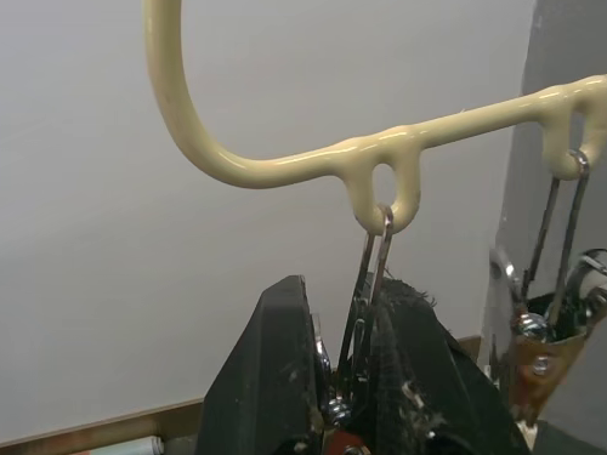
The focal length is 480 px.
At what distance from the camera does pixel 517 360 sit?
0.09 metres

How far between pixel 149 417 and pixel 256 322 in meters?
1.02

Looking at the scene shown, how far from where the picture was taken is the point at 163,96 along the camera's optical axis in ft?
0.24

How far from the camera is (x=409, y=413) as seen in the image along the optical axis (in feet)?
0.21

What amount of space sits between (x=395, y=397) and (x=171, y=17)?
0.213 feet

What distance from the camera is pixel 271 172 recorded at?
88mm

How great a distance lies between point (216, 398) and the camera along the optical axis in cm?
6.6

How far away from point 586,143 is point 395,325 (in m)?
0.08

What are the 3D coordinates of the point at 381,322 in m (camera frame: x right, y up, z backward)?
(0.013, -0.016, -0.080)

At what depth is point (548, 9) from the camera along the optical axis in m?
0.82

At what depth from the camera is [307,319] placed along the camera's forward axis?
0.256 ft

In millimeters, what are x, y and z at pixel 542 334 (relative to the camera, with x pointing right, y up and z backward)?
(48, -21, -95)

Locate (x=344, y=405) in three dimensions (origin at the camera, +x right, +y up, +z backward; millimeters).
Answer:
(7, -32, -83)

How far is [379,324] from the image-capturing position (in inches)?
3.19

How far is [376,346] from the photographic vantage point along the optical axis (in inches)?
3.19
